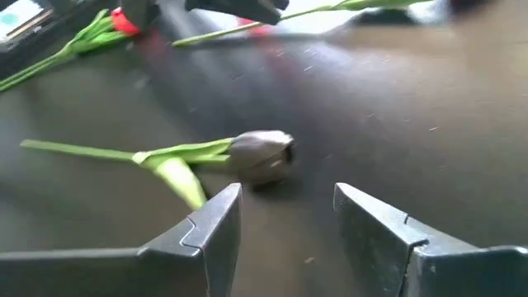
- remaining TCP advance to the green stem at (182,42): 27.0 centimeters.
- the green stem at (182,42) offset above or below gripper aim (wrist camera): 6.3 centimeters up.
- the green stem at (182,42) sideways correction: 12.1 centimeters left.
- the thin stem at (59,148) left-right offset from the fingertips: 24.2 centimeters left.
